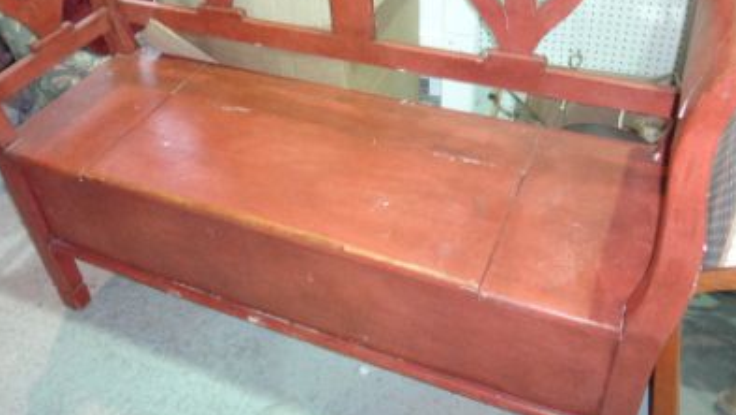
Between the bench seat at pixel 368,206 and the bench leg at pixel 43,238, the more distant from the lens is the bench leg.
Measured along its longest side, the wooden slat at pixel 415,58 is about 3.5 feet.
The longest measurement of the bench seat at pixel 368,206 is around 3.8 feet.
